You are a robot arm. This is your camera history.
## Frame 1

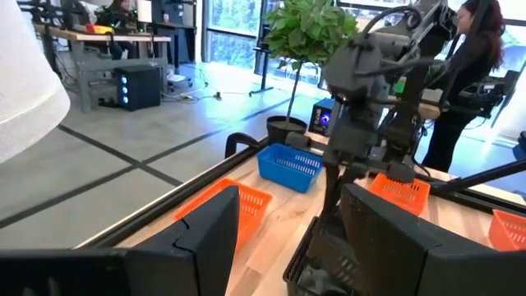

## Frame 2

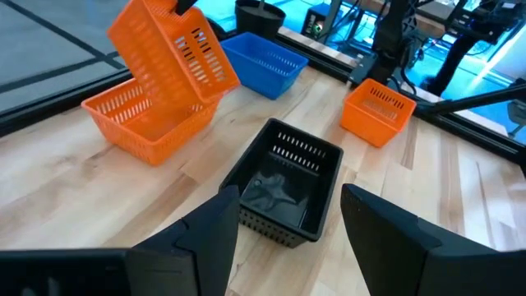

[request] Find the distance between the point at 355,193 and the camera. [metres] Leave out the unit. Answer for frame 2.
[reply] 0.09
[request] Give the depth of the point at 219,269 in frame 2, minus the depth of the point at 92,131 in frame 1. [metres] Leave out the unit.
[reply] -2.57
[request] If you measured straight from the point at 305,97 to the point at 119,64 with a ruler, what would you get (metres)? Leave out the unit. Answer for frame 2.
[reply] 1.88
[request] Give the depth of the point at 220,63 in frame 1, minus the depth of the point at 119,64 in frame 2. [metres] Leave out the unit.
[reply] 3.39
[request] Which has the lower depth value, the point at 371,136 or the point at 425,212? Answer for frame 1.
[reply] point at 371,136
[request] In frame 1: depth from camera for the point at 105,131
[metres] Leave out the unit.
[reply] 2.68
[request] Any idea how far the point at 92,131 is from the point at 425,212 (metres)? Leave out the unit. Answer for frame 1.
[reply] 2.94
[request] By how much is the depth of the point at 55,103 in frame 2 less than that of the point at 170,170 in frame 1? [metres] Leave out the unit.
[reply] 1.84
